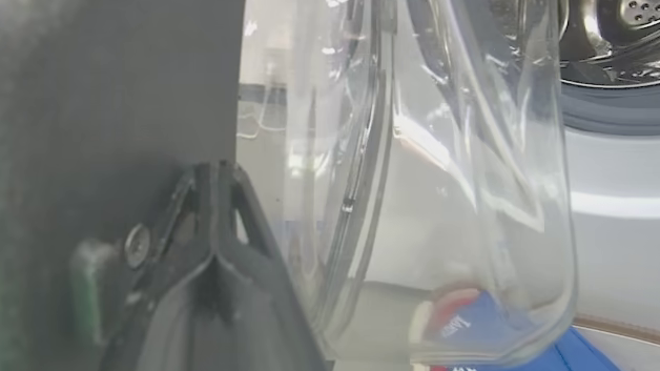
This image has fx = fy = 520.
What is the depth value of pixel [641, 125] (meters)? Reply in plain English.
Answer:
Pixel [641, 125] has a depth from the camera of 0.53 meters.
What depth does the camera see pixel [613, 165] at (meters)? Reply in plain English.
Answer:
Pixel [613, 165] is at a depth of 0.56 meters.
Camera-to-pixel [639, 204] range (meters)? Reply in plain English.
Answer:
Pixel [639, 204] lies at roughly 0.57 meters from the camera.
Which one is closer up, pixel [618, 251] or pixel [584, 6]? Reply in plain English.
Answer:
Comparing pixel [618, 251] and pixel [584, 6], the smaller distance from the camera belongs to pixel [618, 251].
